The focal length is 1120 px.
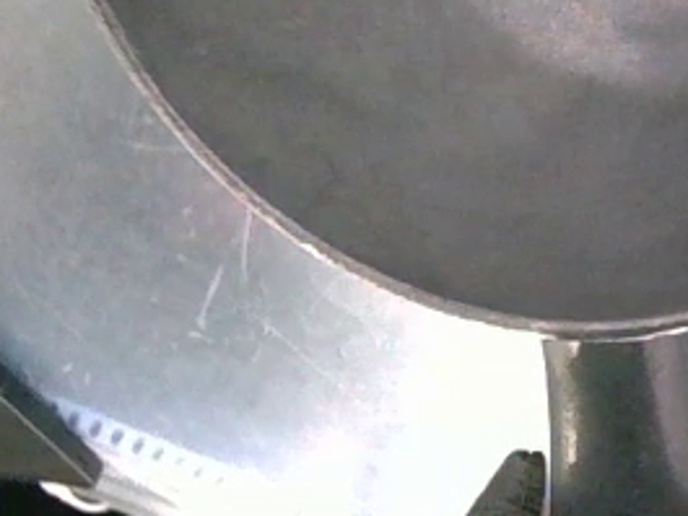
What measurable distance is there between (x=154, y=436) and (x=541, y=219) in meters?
0.505

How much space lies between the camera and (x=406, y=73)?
0.113m

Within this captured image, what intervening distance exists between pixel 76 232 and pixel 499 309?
37.9cm

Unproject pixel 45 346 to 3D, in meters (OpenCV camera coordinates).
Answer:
(-0.128, 0.041, 0.544)

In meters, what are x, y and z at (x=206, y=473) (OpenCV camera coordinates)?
(-0.068, 0.112, 0.607)

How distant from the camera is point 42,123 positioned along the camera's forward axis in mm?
410

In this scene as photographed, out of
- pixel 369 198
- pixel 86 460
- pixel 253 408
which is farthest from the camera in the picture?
pixel 86 460

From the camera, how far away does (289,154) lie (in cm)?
10.6

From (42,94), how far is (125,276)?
9.8cm

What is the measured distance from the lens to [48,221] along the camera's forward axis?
1.508 ft

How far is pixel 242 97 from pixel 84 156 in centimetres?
32.3

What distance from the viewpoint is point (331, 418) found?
0.516 meters

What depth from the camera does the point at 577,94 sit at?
112 mm

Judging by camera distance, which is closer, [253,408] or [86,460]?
[253,408]

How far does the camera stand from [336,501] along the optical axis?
0.588 metres

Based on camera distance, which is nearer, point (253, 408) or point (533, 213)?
point (533, 213)

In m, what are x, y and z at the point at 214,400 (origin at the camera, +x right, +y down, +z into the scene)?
(-0.056, 0.066, 0.539)

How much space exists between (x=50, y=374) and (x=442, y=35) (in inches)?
18.85

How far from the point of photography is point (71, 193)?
0.439 m

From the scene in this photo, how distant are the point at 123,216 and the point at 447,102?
33.9 centimetres

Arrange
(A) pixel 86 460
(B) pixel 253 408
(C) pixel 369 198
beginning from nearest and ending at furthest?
(C) pixel 369 198, (B) pixel 253 408, (A) pixel 86 460

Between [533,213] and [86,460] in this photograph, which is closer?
[533,213]

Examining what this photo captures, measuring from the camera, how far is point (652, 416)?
4.22 inches
